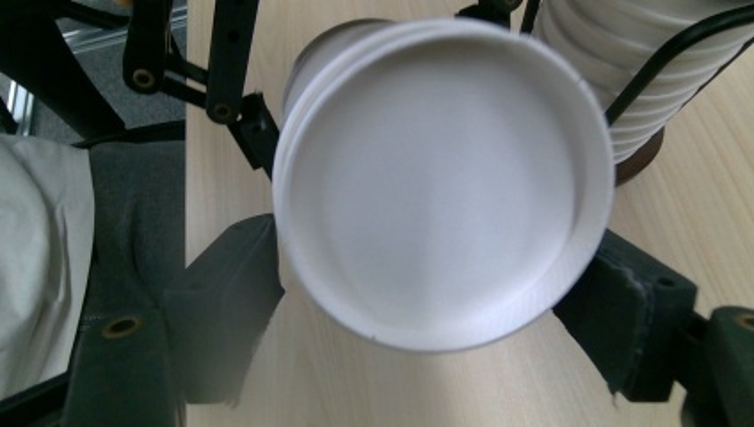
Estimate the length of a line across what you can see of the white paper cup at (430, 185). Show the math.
Physical size: about 6.1 cm
Edges: (272, 185), (612, 185)
Size in the image = 612 - 272 = 340 px
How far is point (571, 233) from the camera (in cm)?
7.0
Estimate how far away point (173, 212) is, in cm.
36.0
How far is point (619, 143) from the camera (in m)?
0.213
